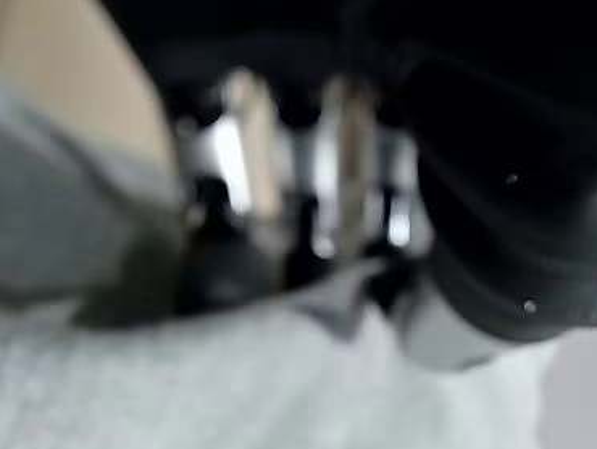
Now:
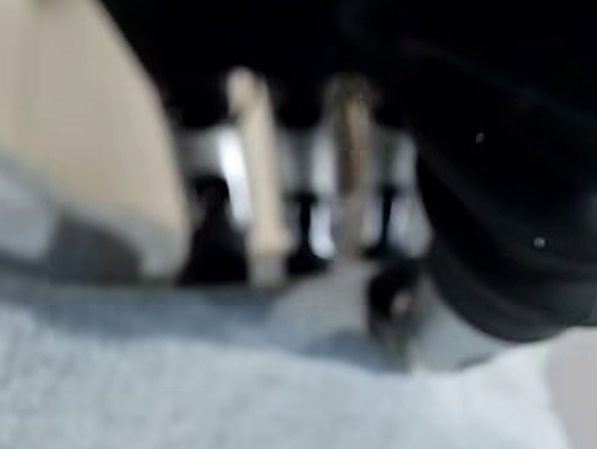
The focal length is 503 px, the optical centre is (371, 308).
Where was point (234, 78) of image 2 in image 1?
on the gripper
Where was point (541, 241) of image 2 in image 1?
on the gripper
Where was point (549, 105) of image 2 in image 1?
on the gripper
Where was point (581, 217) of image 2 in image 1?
on the gripper
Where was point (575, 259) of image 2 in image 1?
on the gripper
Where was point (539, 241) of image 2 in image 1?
on the gripper
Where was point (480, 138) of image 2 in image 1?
on the gripper
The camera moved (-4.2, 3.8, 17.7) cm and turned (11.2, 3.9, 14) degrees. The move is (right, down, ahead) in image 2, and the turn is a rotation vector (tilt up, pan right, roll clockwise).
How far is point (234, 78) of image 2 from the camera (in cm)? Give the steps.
In image 1: it moves with the camera, so can't triangulate
Depth by eye ≈ 10.3 cm
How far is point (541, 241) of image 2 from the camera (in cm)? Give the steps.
In image 1: it moves with the camera, so can't triangulate
Depth by eye ≈ 6.4 cm
